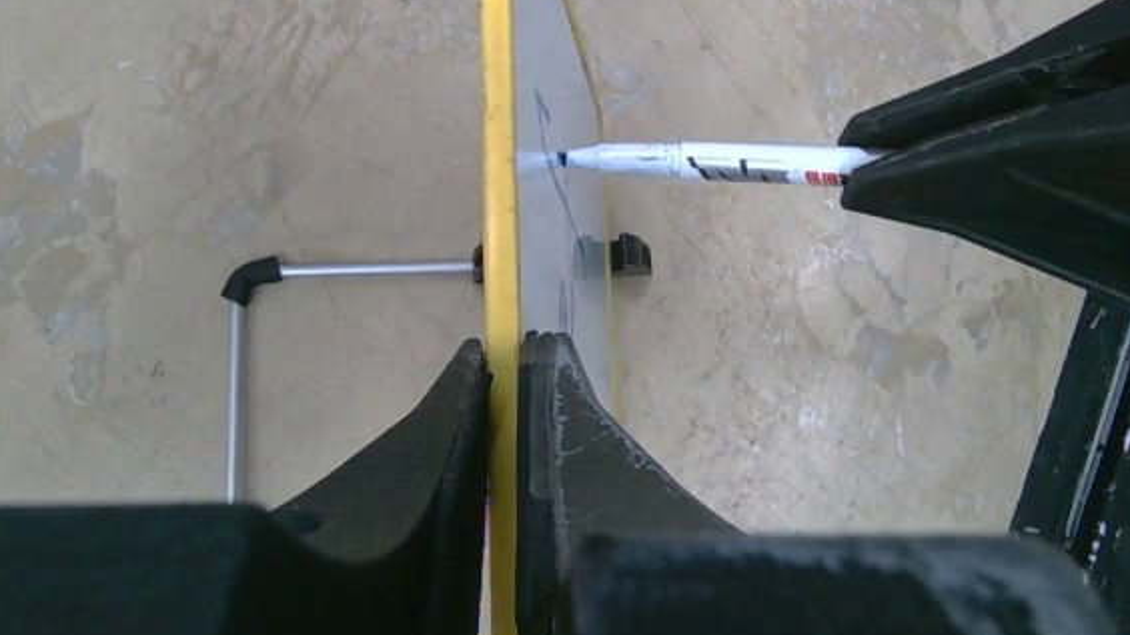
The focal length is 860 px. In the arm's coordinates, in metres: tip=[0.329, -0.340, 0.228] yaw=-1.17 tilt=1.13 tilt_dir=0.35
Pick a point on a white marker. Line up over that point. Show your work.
White marker: pixel (700, 161)
Spot straight below the gripper: (479, 412)
Offset right in the image: about 0.048 m
Offset up in the image: about 0.054 m
Image right, in the arm's axes = (cos(yaw), sin(yaw)) = (cos(-1.17), sin(-1.17)) = (0.390, -0.921)
Image up, in the arm's axes = (-sin(yaw), cos(yaw)) = (0.921, 0.390)
Move = offset right * image right + offset up * image up = 0.048 * (0.390, -0.921) + 0.054 * (0.921, 0.390) = (0.068, -0.023) m
New position = tip + move = (0.329, -0.340) + (0.068, -0.023) = (0.397, -0.363) m
Distance to move = sqrt(0.068^2 + (-0.023)^2) = 0.072 m
Lined up already (within 0.02 m)? 0.072 >= 0.02, so no
